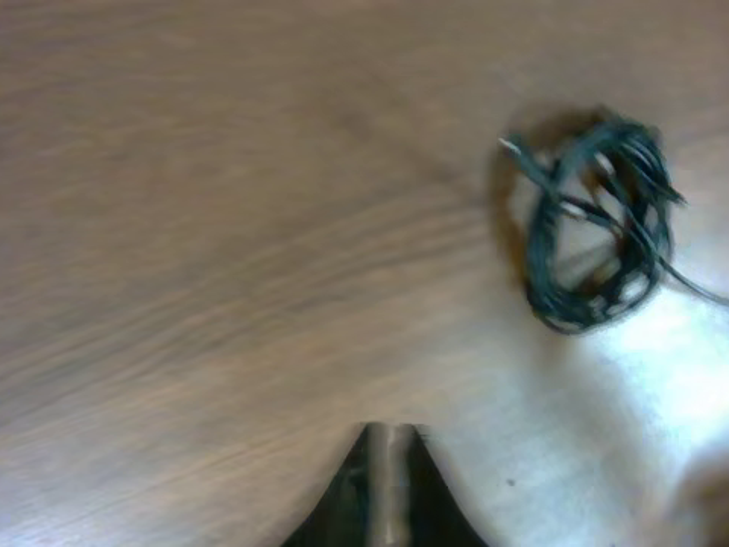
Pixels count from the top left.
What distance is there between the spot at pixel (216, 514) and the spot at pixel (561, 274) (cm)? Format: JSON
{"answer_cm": 24.7}
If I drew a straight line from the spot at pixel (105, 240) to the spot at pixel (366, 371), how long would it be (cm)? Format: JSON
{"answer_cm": 15.1}
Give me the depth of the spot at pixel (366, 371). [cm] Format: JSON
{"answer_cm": 28.6}
